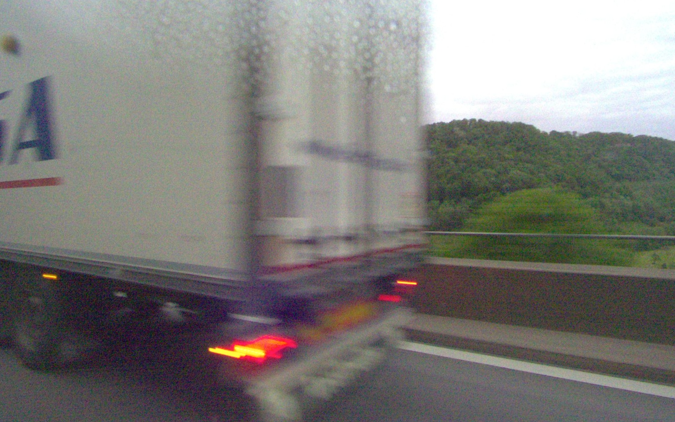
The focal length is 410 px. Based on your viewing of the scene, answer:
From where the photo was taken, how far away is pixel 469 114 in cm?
402

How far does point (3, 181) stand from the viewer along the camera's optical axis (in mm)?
4174

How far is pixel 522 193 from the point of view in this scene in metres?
21.0

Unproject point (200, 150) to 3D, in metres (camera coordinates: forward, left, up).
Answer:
(2.58, 0.87, 0.37)

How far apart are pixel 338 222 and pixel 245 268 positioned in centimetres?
65

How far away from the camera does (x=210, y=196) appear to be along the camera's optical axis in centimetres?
254

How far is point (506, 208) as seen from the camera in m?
22.0

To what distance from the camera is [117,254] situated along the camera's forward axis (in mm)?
3032

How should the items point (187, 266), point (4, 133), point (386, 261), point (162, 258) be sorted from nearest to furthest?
point (386, 261)
point (187, 266)
point (162, 258)
point (4, 133)

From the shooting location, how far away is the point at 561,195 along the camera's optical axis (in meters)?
19.1

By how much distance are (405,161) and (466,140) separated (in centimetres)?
172

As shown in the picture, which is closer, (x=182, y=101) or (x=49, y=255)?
(x=182, y=101)

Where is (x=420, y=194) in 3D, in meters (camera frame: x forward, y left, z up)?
(2.85, -0.57, 0.11)

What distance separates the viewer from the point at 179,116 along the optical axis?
268 cm

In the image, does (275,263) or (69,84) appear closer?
(275,263)

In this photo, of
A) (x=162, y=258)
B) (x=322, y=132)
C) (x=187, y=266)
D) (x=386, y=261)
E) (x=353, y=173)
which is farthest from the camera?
(x=162, y=258)

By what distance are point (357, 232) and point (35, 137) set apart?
11.6 ft

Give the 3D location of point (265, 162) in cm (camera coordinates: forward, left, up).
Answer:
(231, 41, 26)

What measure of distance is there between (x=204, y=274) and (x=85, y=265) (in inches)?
57.8

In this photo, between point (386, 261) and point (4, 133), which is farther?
point (4, 133)

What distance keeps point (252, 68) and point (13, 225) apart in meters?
3.45

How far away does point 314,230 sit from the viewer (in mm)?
2125

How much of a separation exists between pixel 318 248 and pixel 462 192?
2171 millimetres
